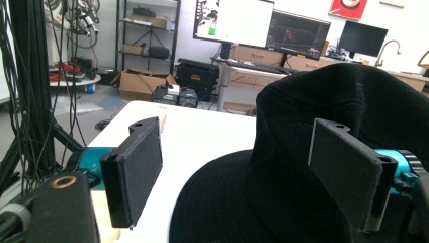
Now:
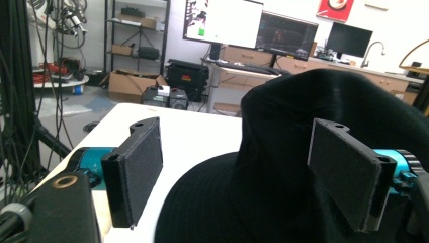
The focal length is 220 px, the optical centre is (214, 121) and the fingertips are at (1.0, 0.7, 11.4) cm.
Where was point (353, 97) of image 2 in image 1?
[376, 92]
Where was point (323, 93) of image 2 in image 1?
[344, 88]
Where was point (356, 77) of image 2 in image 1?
[379, 71]
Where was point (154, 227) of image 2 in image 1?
[167, 223]
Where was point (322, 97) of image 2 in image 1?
[343, 92]
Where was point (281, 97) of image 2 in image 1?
[299, 92]
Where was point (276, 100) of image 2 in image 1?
[294, 96]
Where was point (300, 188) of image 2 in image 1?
[319, 185]
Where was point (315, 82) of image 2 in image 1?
[335, 76]
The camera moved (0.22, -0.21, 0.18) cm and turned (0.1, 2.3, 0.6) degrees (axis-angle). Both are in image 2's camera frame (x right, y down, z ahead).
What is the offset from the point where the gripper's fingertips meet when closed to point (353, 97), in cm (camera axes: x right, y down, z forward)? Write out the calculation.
In image 1: (376, 92)
Lens distortion: small
Without the rotation = (376, 92) rotated by (-0.1, -2.3, -0.6) degrees = (362, 92)
Parallax in x = 362 − 353 = 9 px, too small to triangulate
Depth by eye ≈ 13.1 cm
Right of the camera = (x − centre x) × depth ÷ focal length = (353 − 214) × 13.1 ÷ 220 = 8.3 cm
Down from the camera = (y − centre y) × depth ÷ focal length = (97 − 121) × 13.1 ÷ 220 = -1.4 cm
From the fingertips = (right, down, depth) − fingertips = (8.3, -1.4, 13.1) − (1.0, 0.7, 11.4) = (7.3, -2.1, 1.7) cm
Would closing now pinch that exact spot? no
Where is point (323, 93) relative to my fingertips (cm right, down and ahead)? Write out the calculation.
In image 1: (344, 88)
Lens distortion: small
Without the rotation = (344, 88) rotated by (-0.1, -2.3, -0.6) degrees = (332, 88)
Parallax in x = 332 − 323 = 9 px, too small to triangulate
Depth by eye ≈ 13.3 cm
Right of the camera = (x − centre x) × depth ÷ focal length = (323 − 214) × 13.3 ÷ 220 = 6.6 cm
Down from the camera = (y − centre y) × depth ÷ focal length = (93 − 121) × 13.3 ÷ 220 = -1.7 cm
From the fingertips = (right, down, depth) − fingertips = (6.6, -1.7, 13.3) − (1.0, 0.7, 11.4) = (5.6, -2.4, 1.9) cm
Would closing now pinch that exact spot? no
